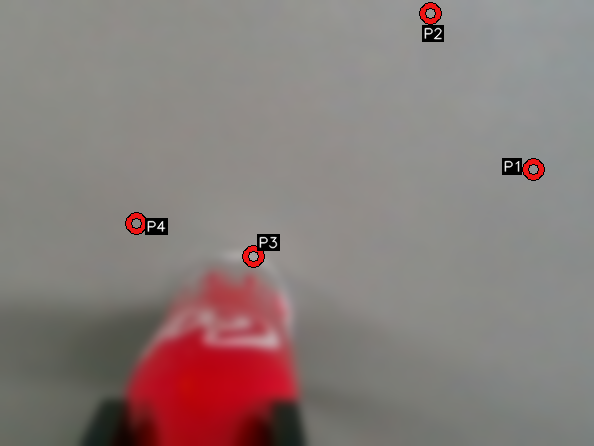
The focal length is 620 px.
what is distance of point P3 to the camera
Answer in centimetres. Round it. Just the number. 28
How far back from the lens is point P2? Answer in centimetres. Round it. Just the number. 27
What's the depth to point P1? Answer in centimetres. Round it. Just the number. 28
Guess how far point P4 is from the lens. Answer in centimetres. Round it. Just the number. 28
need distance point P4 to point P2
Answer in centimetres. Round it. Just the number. 16
